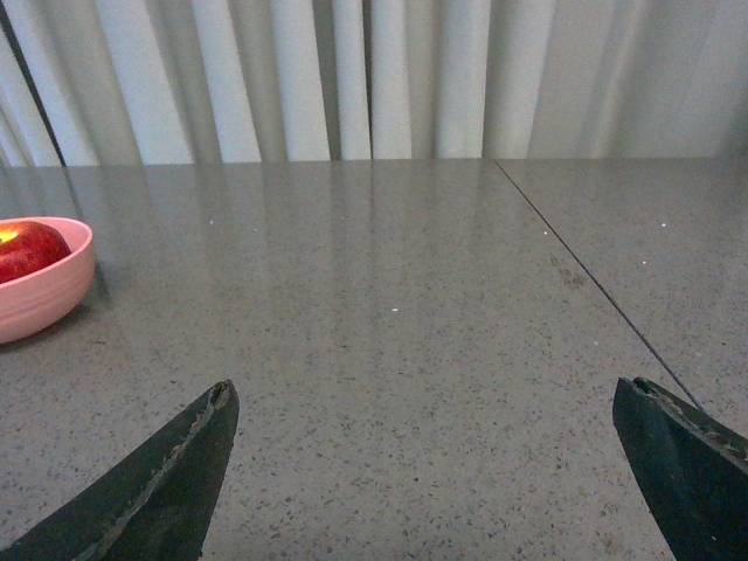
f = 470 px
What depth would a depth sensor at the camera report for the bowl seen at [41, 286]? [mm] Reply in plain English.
Maybe 296 mm.

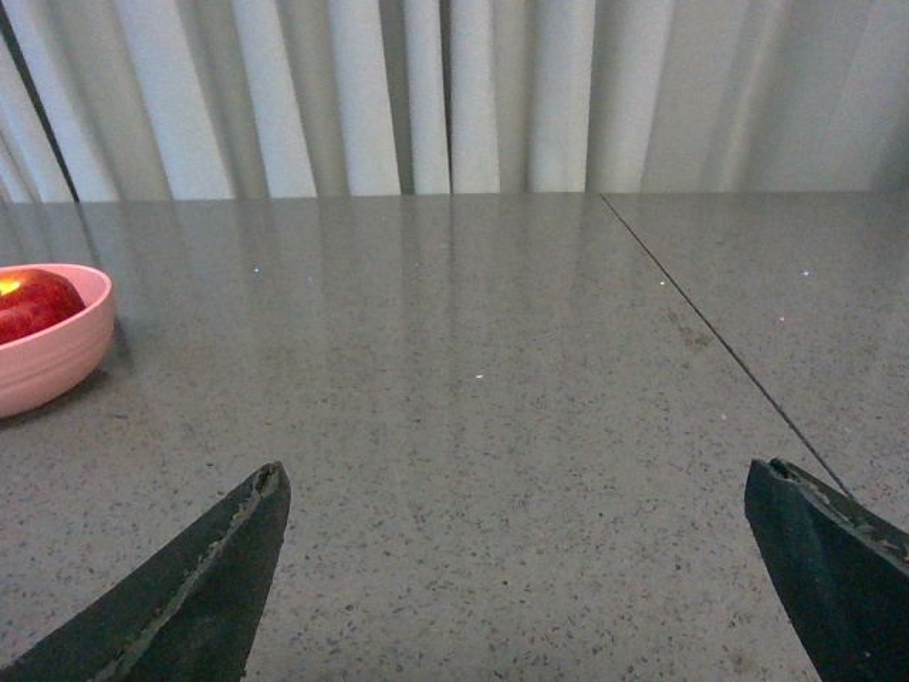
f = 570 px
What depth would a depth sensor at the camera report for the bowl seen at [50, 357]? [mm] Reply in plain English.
Maybe 298 mm.

